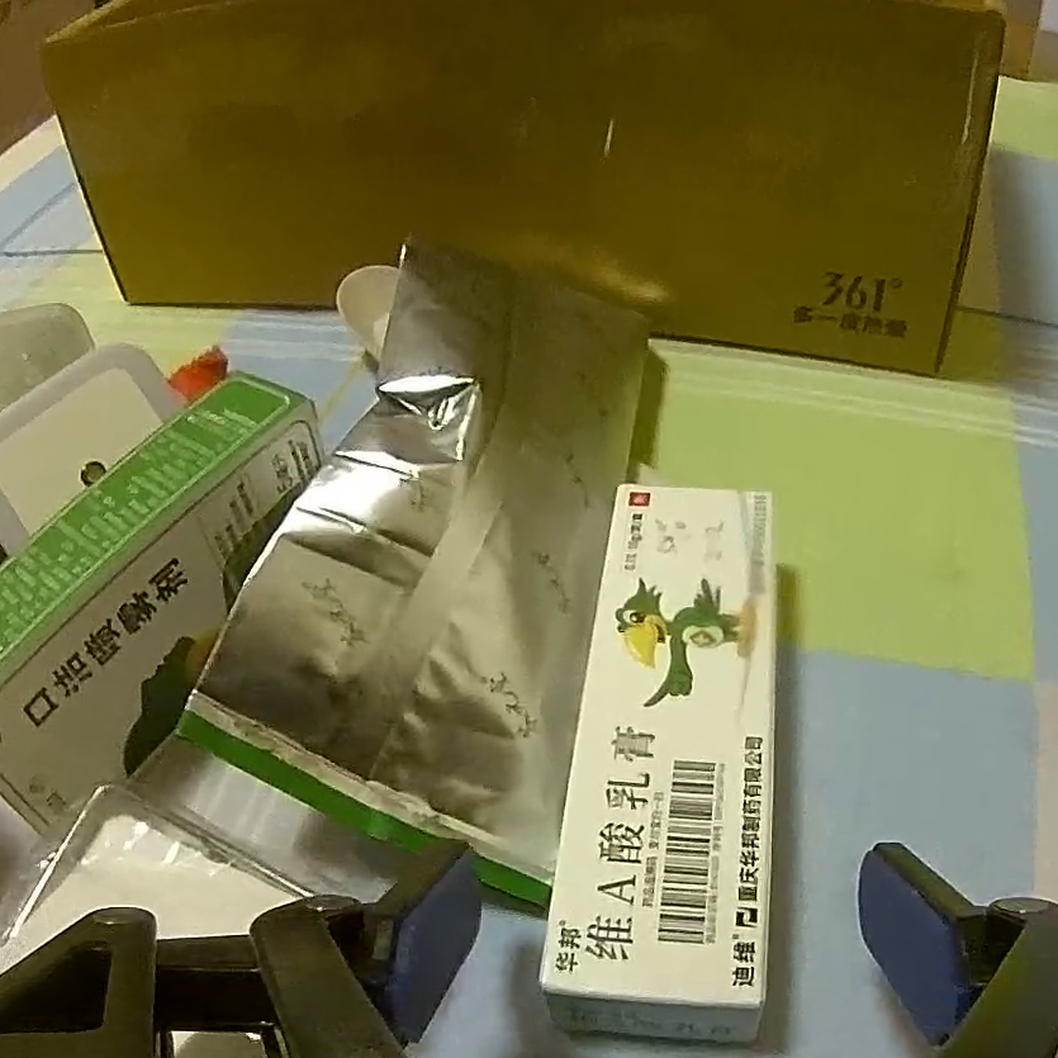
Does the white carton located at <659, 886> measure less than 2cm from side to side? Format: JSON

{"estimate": false}

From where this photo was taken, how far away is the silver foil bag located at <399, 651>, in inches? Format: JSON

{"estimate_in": 7.2}

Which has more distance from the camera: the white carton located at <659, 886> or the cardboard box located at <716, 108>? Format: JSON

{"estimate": "cardboard box"}

